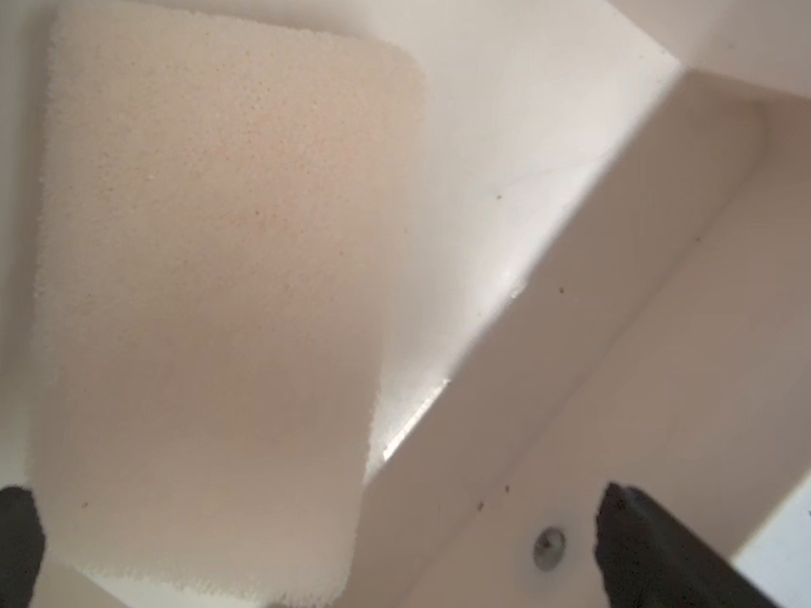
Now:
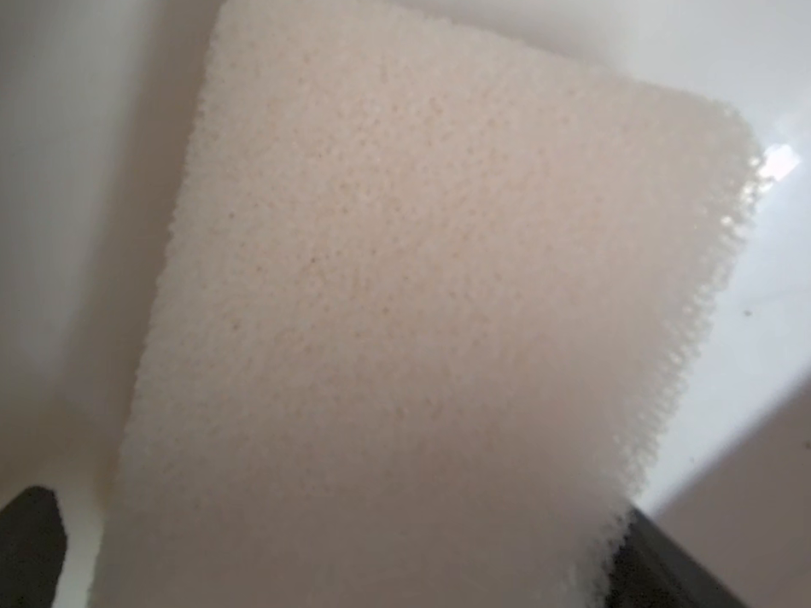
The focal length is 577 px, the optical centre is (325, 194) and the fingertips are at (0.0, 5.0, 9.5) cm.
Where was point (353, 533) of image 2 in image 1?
[202, 376]
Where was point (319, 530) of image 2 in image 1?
[178, 378]
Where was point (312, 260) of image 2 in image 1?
[140, 188]
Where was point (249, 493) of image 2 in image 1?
[126, 359]
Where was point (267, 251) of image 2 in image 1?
[110, 187]
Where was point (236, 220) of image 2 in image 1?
[85, 168]
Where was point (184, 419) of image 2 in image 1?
[71, 314]
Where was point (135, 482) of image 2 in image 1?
[44, 365]
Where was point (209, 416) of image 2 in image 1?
[88, 309]
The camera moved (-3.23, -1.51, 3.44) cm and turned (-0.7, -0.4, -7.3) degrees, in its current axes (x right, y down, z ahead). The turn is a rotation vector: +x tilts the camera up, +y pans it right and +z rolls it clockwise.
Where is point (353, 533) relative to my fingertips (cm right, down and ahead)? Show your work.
Match in image 1: (202, 376)
Lens distortion: small
With the camera's turn undone = (202, 376) rotated by (0.7, 0.4, 7.3) degrees = (185, 351)
Shift in y = 351 - 533 = -182 px
Pixels from centre = 351 - 194 = 157 px
Depth = (focal length × move down - pixels from centre × move ahead) / shift = (577 × (-1.51) - 157 × 3.44) / (-182) = (-871.27 - 540.08) / (-182) = -1411.35 / (-182) = 7.8 cm
Right of the camera ≈ 0.4 cm
Down from the camera ≈ 4.3 cm
From the fingertips = (right, down, depth) - fingertips = (0.4, 4.3, 7.8) - (0.0, 5.0, 9.5) = (0.4, -0.7, -1.7) cm
Between the fingers? maybe
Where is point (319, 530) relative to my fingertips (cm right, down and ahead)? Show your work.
Match in image 1: (178, 378)
Lens distortion: small
With the camera's turn undone = (178, 378) rotated by (0.7, 0.4, 7.3) degrees = (161, 350)
Shift in y = 350 - 530 = -180 px
Pixels from centre = 350 - 194 = 156 px
Depth = (focal length × move down - pixels from centre × move ahead) / shift = (577 × (-1.51) - 156 × 3.44) / (-180) = (-871.27 - 536.64) / (-180) = -1407.91 / (-180) = 7.8 cm
Right of the camera ≈ -0.1 cm
Down from the camera ≈ 4.3 cm
From the fingertips = (right, down, depth) - fingertips = (-0.1, 4.3, 7.8) - (0.0, 5.0, 9.5) = (-0.1, -0.7, -1.7) cm
Between the fingers? maybe
